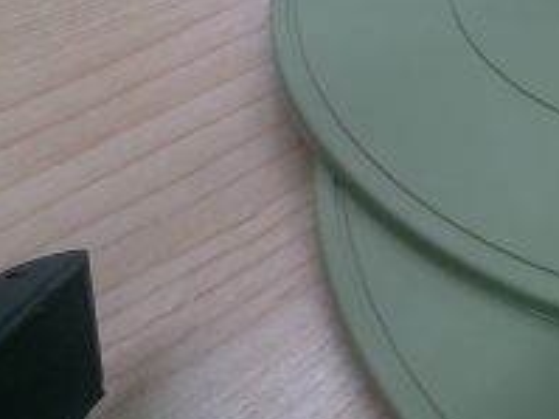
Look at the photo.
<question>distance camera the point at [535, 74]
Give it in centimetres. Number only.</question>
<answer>11.3</answer>
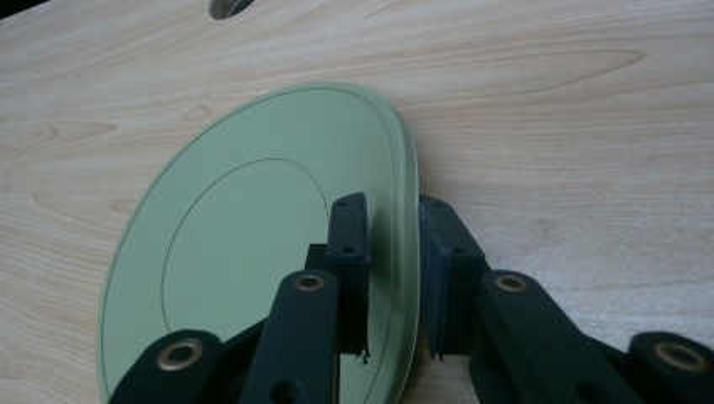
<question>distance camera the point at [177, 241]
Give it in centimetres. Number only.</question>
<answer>16.2</answer>
